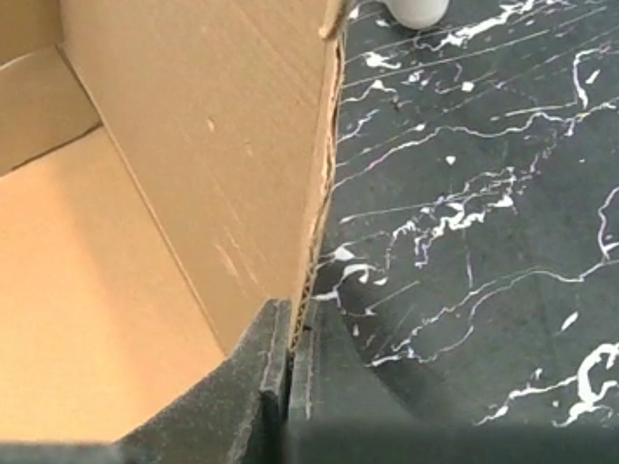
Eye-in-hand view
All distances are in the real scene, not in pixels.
Report the point-to-point distance between pixel (555, 192) and pixel (119, 197).
Around 22 centimetres.

What's the range from the camera to pixel (555, 192)?
The camera is 36 centimetres from pixel (555, 192).

I'd like the distance from the camera to pixel (119, 197).
Looks like 40 centimetres.

How far into the scene is pixel (159, 365), counting from the camera?
Looks like 35 centimetres.

Which is nearer to the camera, would you say: pixel (59, 226) or pixel (609, 294)?
The closer one is pixel (609, 294).

How far back from the lens is pixel (124, 355)?
Close to 35 centimetres.

